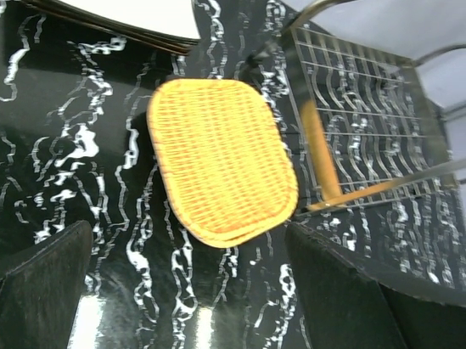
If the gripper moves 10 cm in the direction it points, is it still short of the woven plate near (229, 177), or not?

Yes.

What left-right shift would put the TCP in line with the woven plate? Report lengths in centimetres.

Something like 4.4 cm right.

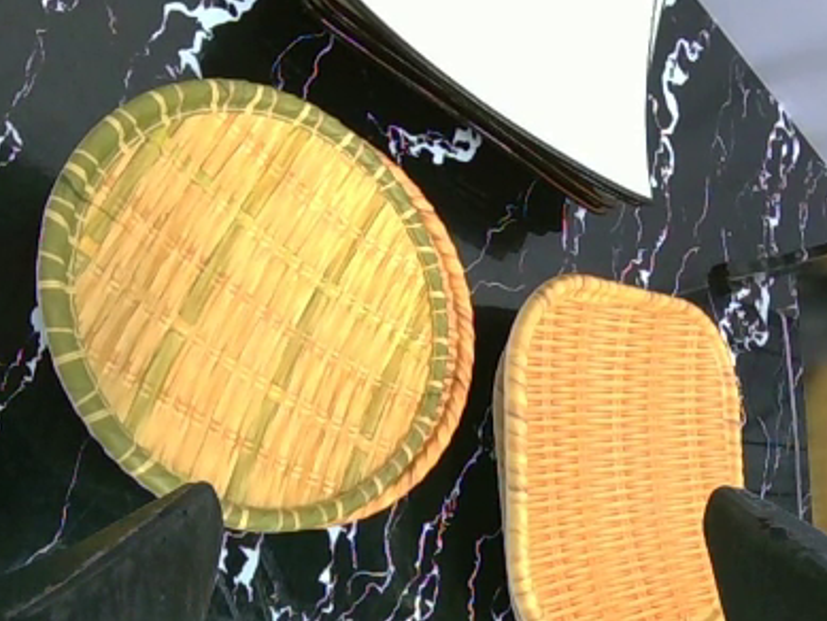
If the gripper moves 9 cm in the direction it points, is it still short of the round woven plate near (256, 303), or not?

Yes.

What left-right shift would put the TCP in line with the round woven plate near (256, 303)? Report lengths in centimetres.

Something like 9.0 cm left.

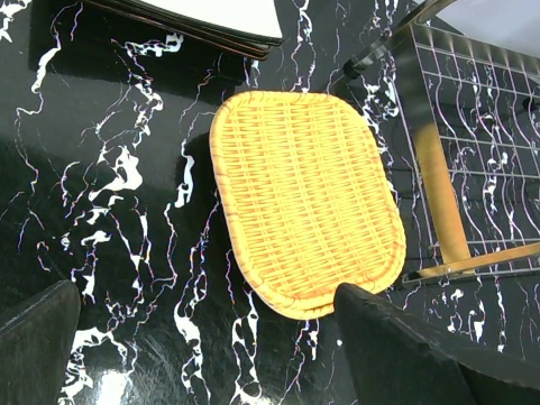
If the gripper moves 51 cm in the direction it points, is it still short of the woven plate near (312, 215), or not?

No.

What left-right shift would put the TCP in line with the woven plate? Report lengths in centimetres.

Something like 9.3 cm right.

